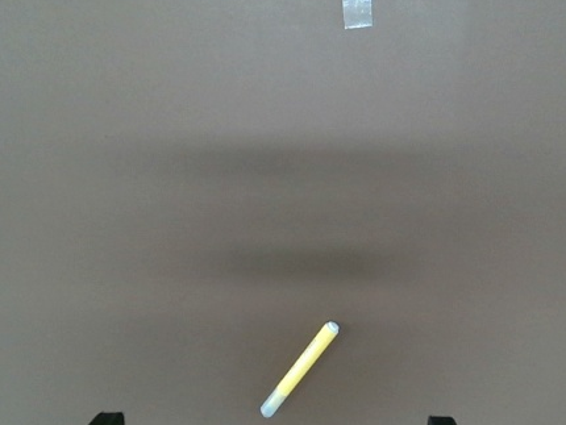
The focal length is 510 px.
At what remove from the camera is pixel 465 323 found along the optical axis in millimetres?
504

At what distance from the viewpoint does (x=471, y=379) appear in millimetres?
522

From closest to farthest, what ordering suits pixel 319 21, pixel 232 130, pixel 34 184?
pixel 319 21 < pixel 232 130 < pixel 34 184

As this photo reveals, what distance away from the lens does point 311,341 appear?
1.721 feet

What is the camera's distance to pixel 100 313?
21.11 inches

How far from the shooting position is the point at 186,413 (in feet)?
1.853

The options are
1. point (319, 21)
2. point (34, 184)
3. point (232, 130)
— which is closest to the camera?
point (319, 21)

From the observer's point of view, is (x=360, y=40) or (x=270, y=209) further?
(x=270, y=209)

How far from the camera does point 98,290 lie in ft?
1.735

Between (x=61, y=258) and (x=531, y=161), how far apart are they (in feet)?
1.519

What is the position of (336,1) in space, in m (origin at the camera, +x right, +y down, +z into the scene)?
(0.045, -0.176, 0.432)

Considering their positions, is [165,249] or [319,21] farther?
[165,249]

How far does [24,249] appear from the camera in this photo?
1.713 ft

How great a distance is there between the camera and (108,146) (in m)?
0.485

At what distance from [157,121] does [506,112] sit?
1.026 feet

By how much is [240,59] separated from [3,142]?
0.782ft

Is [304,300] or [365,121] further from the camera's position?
[304,300]

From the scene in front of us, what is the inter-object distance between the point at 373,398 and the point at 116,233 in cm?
31.8

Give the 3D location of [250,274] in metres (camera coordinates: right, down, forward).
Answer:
(-0.032, 0.062, 0.509)

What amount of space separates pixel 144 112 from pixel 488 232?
1.114 ft

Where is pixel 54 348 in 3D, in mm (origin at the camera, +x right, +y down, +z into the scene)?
(-245, 146, 553)

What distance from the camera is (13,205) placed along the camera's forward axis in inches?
20.06

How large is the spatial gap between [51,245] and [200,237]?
151 millimetres
